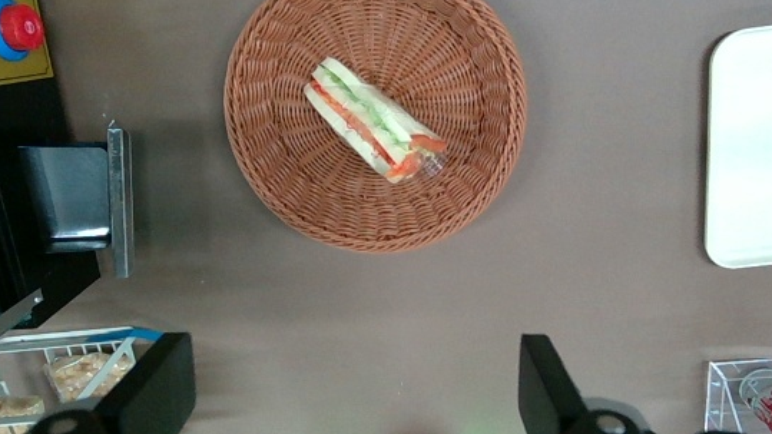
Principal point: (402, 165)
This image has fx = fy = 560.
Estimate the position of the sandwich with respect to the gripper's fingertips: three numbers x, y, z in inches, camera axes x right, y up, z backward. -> (-0.5, 3.7, -13.1)
